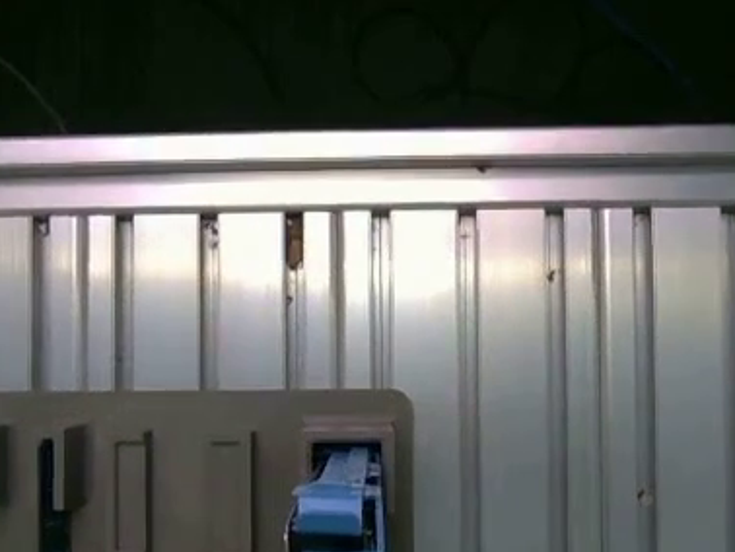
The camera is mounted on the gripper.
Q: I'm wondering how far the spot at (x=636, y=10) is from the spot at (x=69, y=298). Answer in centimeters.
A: approx 111 cm
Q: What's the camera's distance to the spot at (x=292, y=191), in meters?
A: Its depth is about 0.36 m.
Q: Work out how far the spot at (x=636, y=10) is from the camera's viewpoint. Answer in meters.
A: The spot at (x=636, y=10) sits about 1.23 m away.
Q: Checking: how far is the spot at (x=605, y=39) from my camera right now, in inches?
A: About 48 in.
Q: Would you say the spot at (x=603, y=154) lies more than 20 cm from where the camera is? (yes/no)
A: Yes
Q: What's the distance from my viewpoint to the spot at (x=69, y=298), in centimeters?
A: The camera is 36 cm from the spot at (x=69, y=298).
